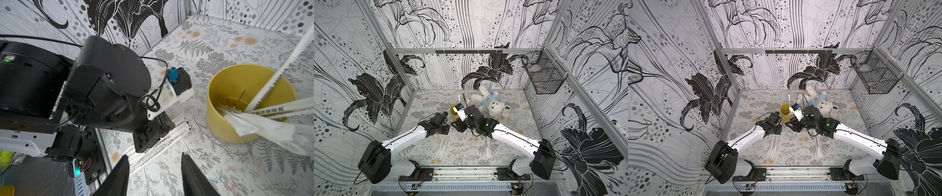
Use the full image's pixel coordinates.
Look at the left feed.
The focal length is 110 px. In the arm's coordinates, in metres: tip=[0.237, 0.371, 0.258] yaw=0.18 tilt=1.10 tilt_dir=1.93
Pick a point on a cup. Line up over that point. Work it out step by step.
Cup: at (221, 122)
Spot straight below the gripper: (186, 173)
Error right in the image ≈ 0.082 m
Error up in the image ≈ 0.062 m
Image right, in the arm's axes = (cos(yaw), sin(yaw)) = (cos(0.18), sin(0.18)) = (0.984, 0.179)
Image up, in the arm's axes = (-sin(yaw), cos(yaw)) = (-0.179, 0.984)
Move = error right · image right + error up · image up = 0.082 · (0.984, 0.179) + 0.062 · (-0.179, 0.984) = (0.070, 0.076) m
Target = tip + move = (0.237, 0.371) + (0.070, 0.076) = (0.307, 0.447) m
Distance to move = √(0.070² + 0.076²) = 0.103 m
Lined up before moving (within 0.02 m)? 0.103 ≥ 0.02, so no
